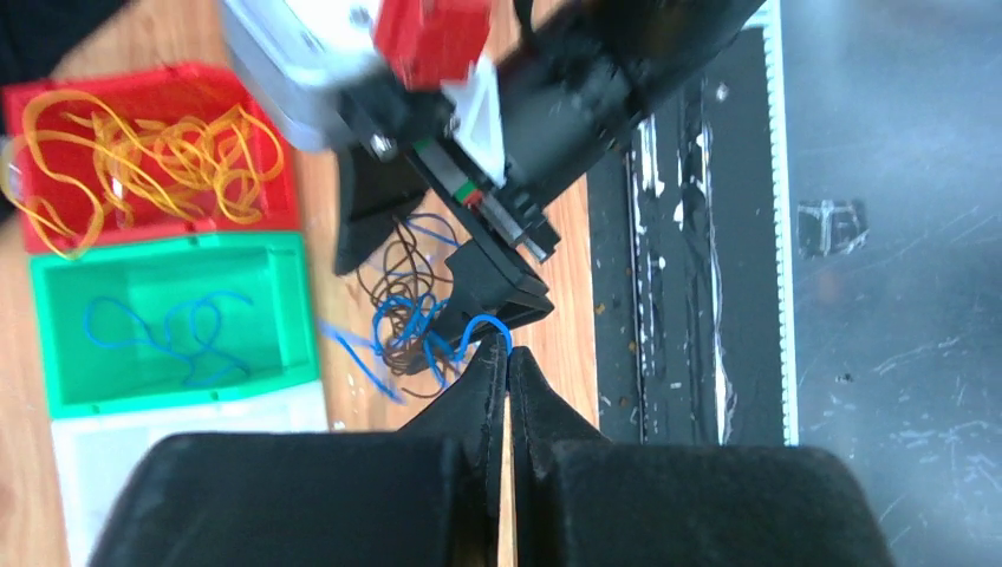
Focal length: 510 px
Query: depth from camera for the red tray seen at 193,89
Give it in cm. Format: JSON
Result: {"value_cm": 37.6}
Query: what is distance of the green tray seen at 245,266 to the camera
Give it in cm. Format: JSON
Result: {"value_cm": 43.7}
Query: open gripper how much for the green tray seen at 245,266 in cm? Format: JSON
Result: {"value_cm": 11.8}
